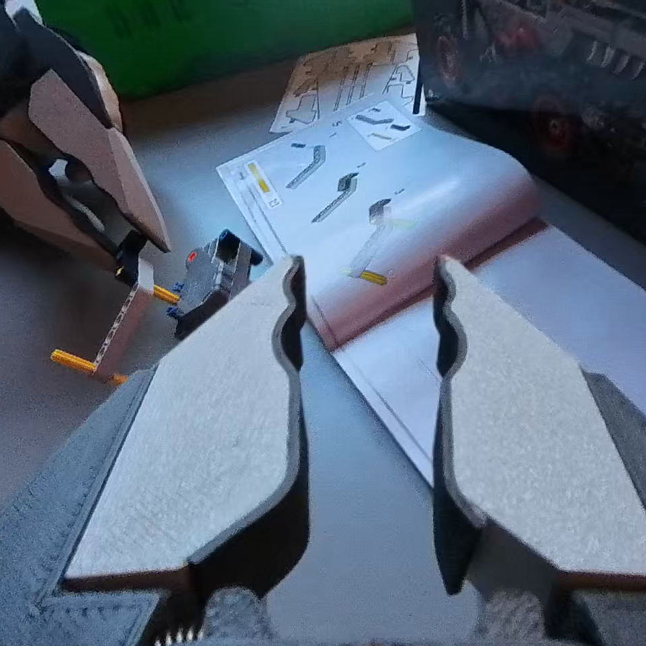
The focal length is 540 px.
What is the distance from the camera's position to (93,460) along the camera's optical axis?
0.264ft

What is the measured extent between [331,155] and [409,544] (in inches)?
9.75

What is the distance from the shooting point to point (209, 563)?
0.07 meters

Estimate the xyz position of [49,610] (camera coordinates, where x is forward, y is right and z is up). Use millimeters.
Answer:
(63, -29, -31)

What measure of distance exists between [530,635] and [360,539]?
152mm

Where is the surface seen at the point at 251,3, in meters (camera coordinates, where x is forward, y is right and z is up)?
(0.410, -0.051, 0.241)

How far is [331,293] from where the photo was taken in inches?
9.87

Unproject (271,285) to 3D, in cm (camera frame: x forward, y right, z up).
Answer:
(12.1, -1.0, 0.9)

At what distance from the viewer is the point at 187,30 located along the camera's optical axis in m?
0.42

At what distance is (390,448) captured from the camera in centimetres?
21.8

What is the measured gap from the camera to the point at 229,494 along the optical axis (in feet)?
0.24

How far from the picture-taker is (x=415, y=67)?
0.39 meters

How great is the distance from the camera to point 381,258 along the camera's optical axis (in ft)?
0.83

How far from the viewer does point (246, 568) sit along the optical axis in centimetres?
7.0
